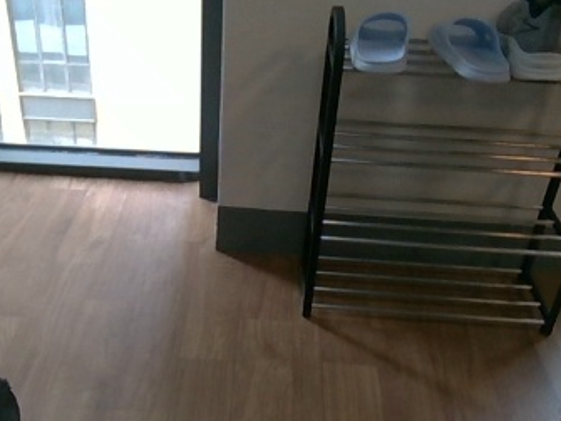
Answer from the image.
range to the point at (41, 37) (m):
1.71
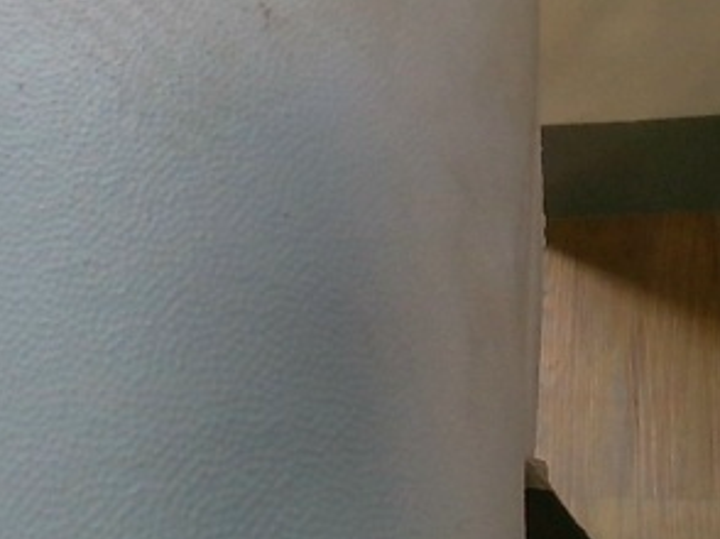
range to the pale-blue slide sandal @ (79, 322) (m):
0.06
